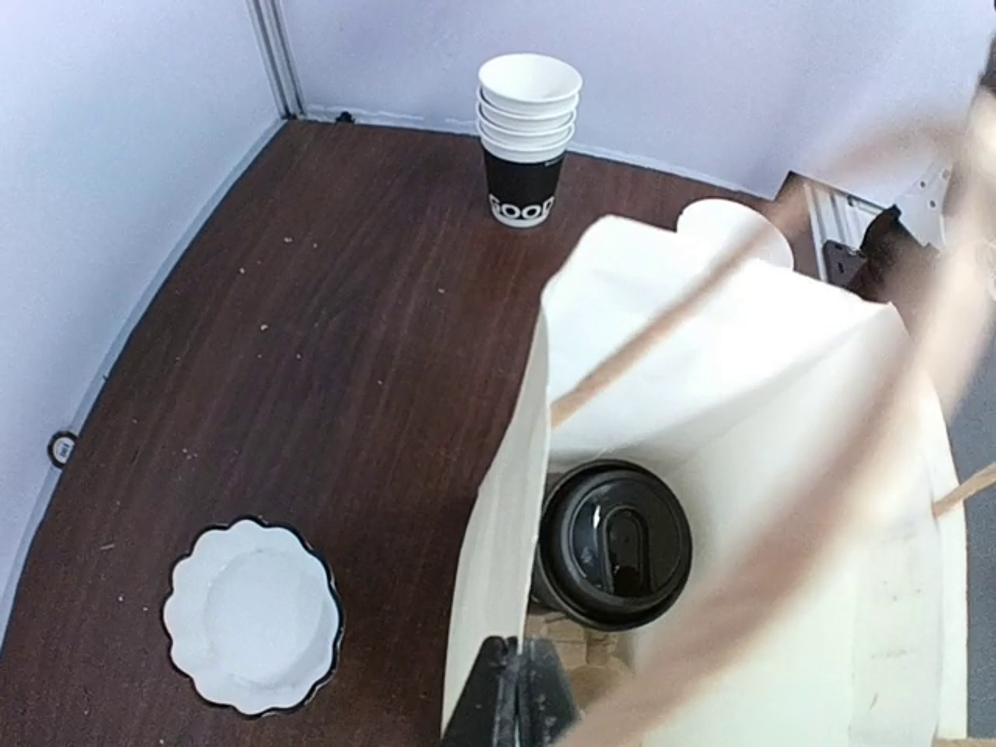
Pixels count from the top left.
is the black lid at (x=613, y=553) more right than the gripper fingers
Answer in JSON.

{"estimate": true}

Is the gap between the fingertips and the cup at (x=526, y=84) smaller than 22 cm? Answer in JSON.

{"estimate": false}

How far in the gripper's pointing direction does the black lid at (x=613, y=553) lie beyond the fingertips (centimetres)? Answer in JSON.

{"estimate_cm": 13.0}

